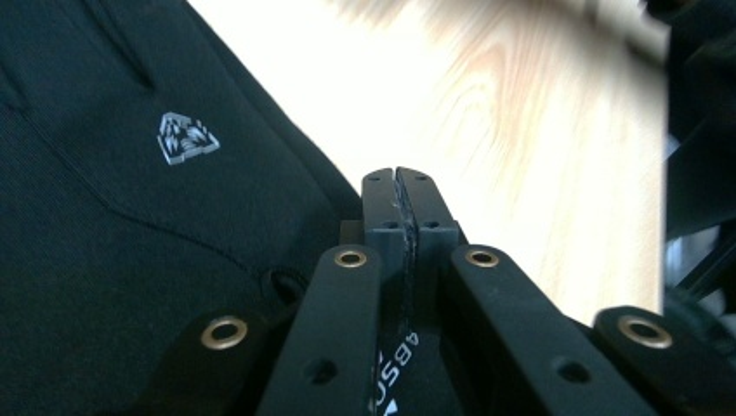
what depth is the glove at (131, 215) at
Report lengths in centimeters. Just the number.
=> 9.9
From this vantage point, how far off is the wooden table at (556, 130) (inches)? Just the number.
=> 7.7
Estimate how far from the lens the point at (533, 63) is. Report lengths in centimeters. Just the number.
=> 21.5
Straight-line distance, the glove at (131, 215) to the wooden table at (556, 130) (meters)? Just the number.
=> 0.193
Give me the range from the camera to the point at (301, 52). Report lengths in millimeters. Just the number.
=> 158
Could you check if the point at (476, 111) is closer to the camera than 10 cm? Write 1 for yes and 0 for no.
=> 0
